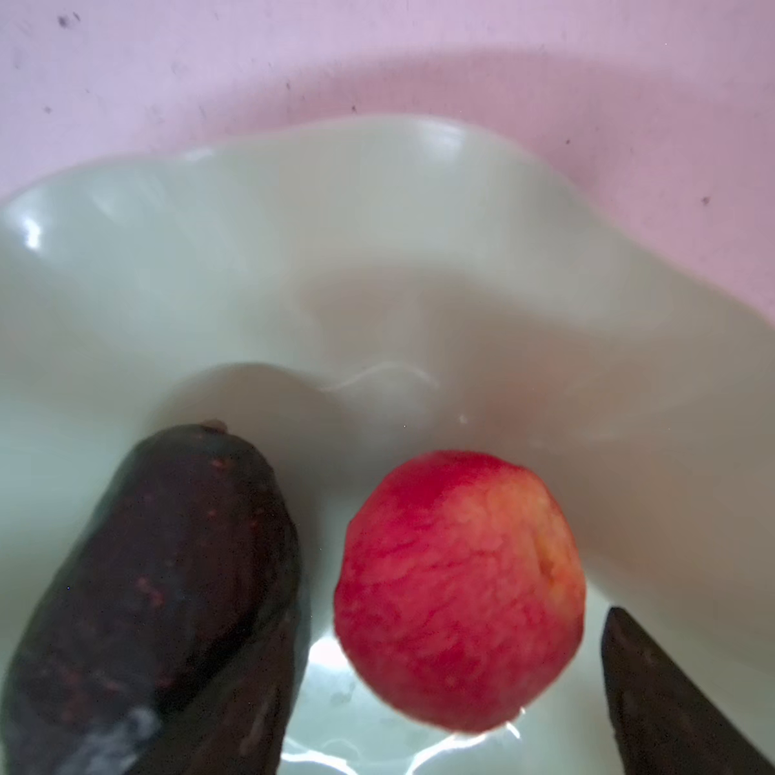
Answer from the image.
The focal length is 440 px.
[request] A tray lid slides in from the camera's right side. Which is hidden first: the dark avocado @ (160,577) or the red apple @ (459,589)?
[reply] The red apple
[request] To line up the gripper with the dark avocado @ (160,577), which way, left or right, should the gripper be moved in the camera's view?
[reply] Left
